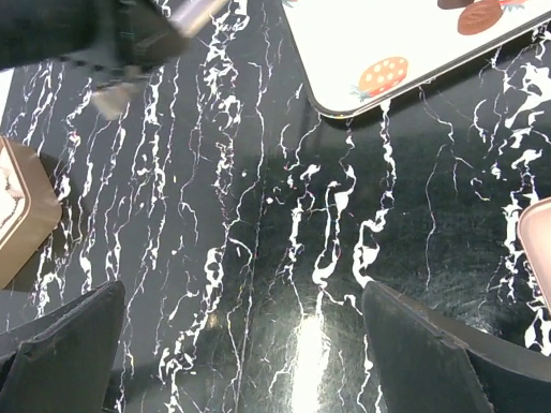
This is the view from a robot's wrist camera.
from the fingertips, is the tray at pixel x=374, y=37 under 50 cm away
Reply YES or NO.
YES

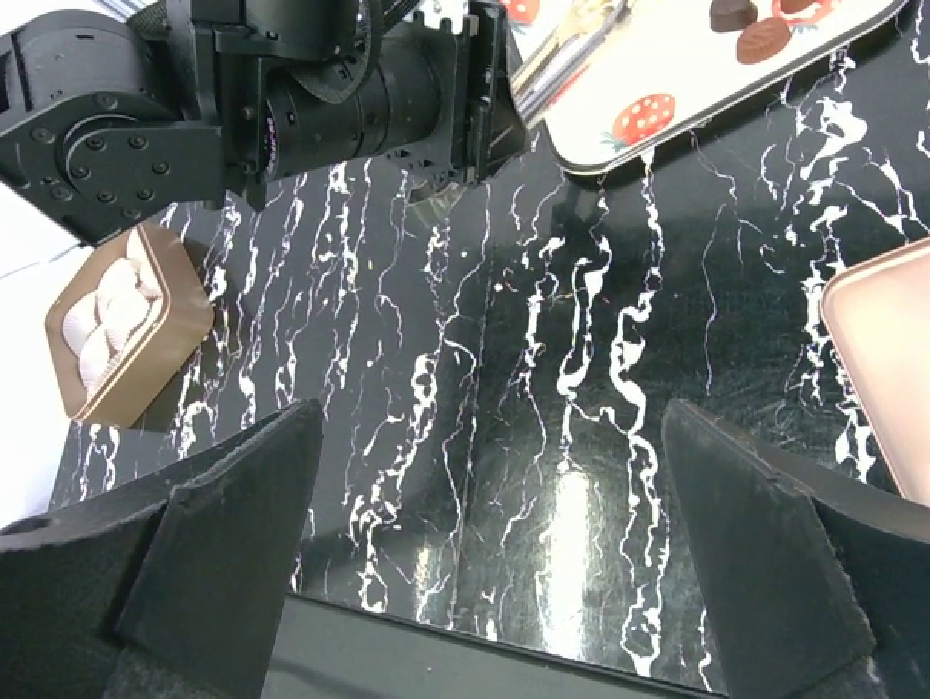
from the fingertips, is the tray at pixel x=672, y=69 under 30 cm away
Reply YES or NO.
NO

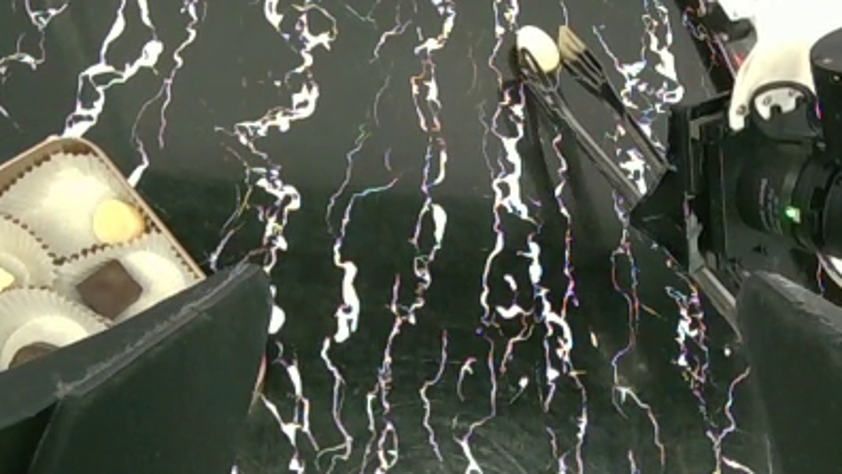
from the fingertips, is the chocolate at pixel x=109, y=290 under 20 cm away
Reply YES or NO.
NO

